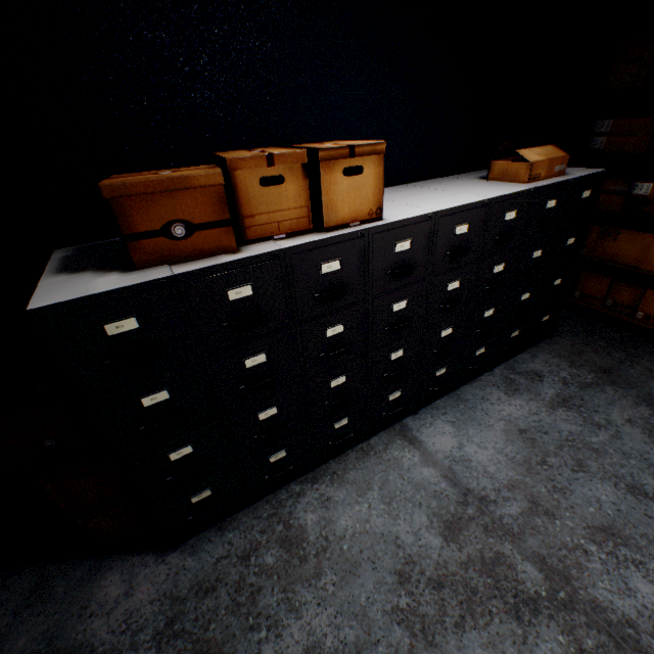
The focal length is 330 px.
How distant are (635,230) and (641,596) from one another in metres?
2.59

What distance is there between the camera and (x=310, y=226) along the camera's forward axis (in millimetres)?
1356

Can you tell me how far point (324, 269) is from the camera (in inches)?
53.6

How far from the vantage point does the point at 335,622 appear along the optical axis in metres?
1.33

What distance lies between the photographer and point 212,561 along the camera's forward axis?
5.09ft

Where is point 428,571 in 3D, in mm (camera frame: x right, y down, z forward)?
(453, 1091, 1458)

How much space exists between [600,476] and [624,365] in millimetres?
1201

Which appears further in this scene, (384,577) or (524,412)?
(524,412)

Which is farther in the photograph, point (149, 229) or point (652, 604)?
point (652, 604)

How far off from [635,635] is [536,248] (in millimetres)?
1922

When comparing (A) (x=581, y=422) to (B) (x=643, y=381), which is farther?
(B) (x=643, y=381)

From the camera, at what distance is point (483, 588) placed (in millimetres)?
1395

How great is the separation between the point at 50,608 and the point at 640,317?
431 cm

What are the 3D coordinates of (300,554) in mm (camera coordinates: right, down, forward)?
(-124, 1079, 1552)

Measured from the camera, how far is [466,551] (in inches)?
59.7

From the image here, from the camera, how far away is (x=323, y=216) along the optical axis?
1.33 m

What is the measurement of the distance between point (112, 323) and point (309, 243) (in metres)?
0.73

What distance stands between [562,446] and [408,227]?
5.32 feet

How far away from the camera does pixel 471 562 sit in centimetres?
148

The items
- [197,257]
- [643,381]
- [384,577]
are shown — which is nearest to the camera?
[197,257]

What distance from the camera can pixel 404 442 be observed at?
204cm

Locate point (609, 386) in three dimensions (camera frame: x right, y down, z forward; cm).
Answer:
(201, 43, 233)

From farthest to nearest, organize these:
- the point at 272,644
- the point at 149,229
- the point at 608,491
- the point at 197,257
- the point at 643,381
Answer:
1. the point at 643,381
2. the point at 608,491
3. the point at 272,644
4. the point at 197,257
5. the point at 149,229
